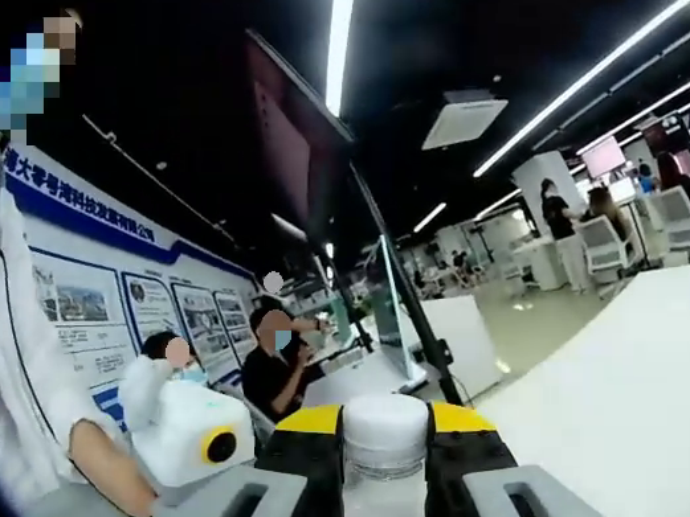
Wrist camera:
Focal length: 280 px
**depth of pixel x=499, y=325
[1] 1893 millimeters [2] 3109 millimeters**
[2] 3109 millimeters

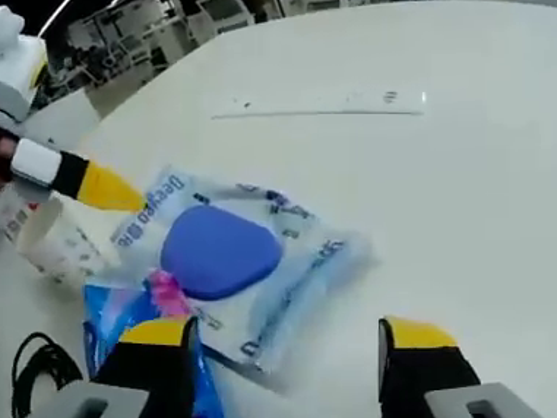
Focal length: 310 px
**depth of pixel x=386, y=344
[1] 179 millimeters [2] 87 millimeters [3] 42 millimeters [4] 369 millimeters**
[2] 87 millimeters

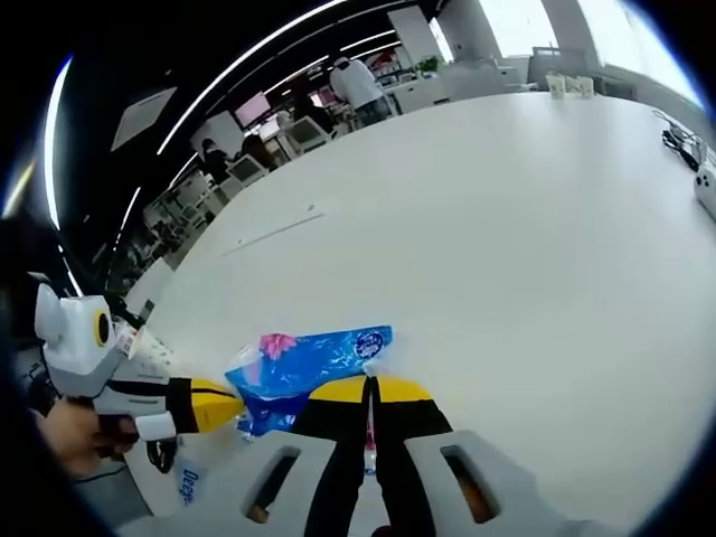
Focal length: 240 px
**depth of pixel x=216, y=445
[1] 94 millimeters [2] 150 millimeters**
[2] 150 millimeters

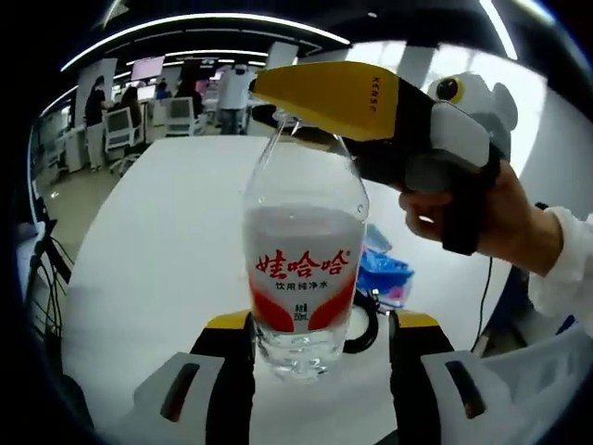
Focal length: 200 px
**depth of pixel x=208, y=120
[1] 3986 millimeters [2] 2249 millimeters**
[2] 2249 millimeters

